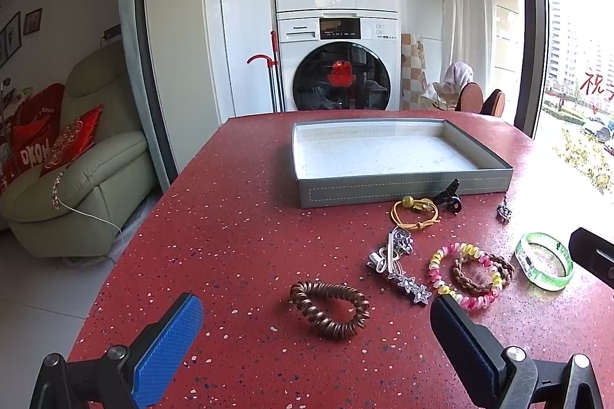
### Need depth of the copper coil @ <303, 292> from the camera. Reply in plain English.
The copper coil @ <303, 292> sits about 19.0 cm away.

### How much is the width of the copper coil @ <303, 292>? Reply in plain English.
5.1 cm, roughly.

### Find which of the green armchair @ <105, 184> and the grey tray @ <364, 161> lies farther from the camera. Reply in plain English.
The green armchair lies farther out.

